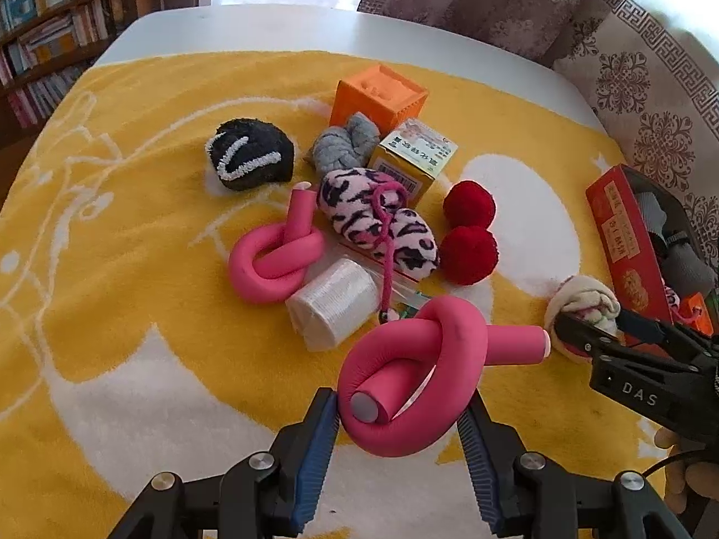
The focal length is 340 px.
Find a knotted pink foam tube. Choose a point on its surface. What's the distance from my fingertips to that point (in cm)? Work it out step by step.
Where the fingertips would meet: pixel (397, 395), depth: about 13.1 cm
Knotted pink foam tube: pixel (449, 336), depth: about 10.3 cm
Ahead = object depth - fingertip depth = 10.3 - 13.1 = -2.8 cm
Right of the fingertips: about 1.6 cm
Down from the fingertips: about -2.6 cm
Straight-line distance = sqrt(ahead^2 + right^2 + down^2) = sqrt((-2.8)^2 + 1.6^2 + (-2.6)^2) = 4.1 cm
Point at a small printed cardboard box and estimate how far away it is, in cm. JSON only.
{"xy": [412, 153], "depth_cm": 21.1}
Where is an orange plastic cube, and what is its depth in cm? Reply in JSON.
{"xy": [378, 93], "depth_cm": 22.3}
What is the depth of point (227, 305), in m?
0.186
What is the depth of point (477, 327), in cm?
10.5
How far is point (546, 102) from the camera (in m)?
0.410
